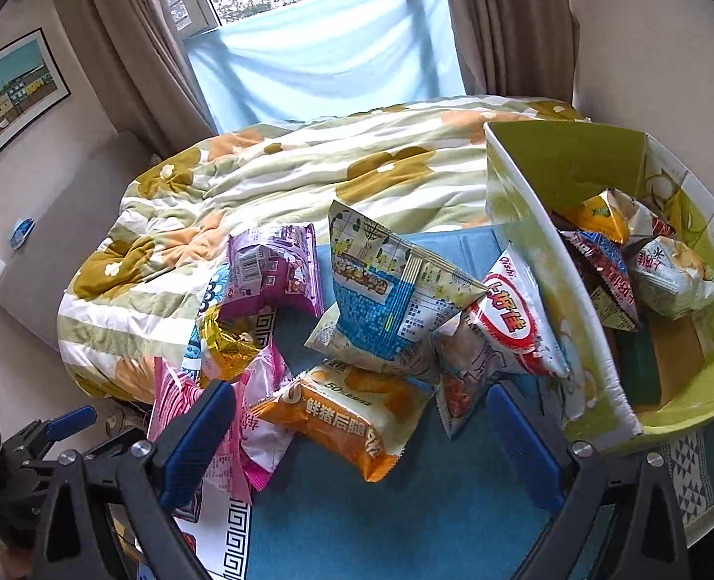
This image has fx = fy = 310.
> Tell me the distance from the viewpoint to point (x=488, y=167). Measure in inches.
approximately 10.8 in
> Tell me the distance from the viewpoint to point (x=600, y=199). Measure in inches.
approximately 8.8 in
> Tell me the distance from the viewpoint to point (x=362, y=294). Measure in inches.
approximately 7.2 in
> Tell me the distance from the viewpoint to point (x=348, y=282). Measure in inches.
approximately 7.3 in
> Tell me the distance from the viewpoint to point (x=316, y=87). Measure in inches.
approximately 47.2 in
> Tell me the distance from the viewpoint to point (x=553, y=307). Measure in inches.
approximately 6.6 in
